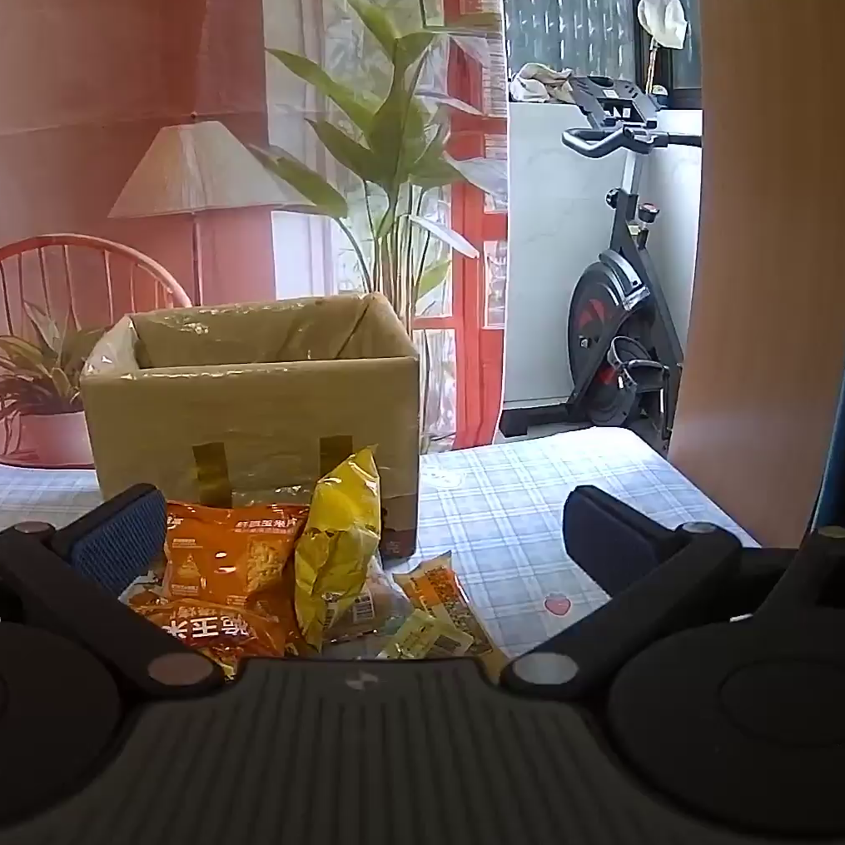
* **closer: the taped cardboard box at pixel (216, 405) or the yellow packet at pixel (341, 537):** yellow packet
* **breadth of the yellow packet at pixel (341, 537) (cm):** 5.5
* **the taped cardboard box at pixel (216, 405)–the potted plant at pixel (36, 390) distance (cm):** 44.0
